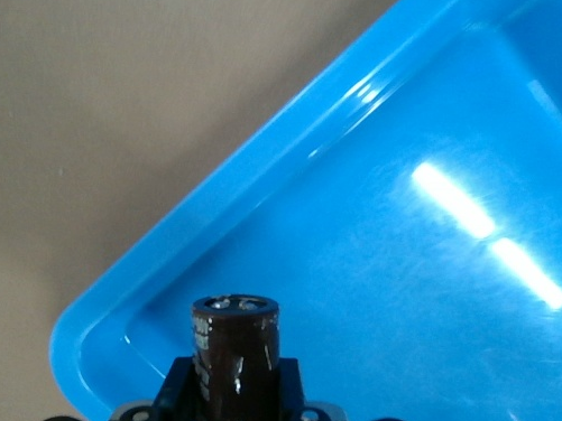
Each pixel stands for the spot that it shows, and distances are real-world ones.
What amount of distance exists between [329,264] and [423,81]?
0.281 ft

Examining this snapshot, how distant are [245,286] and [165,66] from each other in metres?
0.101

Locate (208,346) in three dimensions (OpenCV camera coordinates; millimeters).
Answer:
(-23, 44, 136)

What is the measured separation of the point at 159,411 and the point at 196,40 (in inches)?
5.52

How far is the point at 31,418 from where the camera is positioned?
22.2 centimetres

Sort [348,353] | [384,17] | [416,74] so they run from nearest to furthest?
1. [384,17]
2. [416,74]
3. [348,353]

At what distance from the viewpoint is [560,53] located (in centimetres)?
16.3

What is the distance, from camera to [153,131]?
188mm

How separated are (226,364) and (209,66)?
11.9 centimetres

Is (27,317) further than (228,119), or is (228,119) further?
(27,317)

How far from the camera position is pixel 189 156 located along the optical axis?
19.0 cm

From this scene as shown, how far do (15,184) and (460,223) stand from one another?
0.657ft

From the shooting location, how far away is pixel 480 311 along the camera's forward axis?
201 mm

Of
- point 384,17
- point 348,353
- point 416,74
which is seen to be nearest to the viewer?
point 384,17

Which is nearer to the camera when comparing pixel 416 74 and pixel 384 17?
pixel 384 17

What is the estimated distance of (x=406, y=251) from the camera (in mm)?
194

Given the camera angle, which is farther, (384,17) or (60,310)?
(60,310)

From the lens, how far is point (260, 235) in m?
0.193

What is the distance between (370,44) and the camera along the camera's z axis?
0.486ft

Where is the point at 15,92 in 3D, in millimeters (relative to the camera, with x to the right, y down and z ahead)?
(-115, -51, 185)

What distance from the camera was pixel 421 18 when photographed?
0.479ft

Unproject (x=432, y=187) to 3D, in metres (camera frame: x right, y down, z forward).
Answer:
(0.064, -0.010, 0.187)

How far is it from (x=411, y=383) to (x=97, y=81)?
0.201 metres
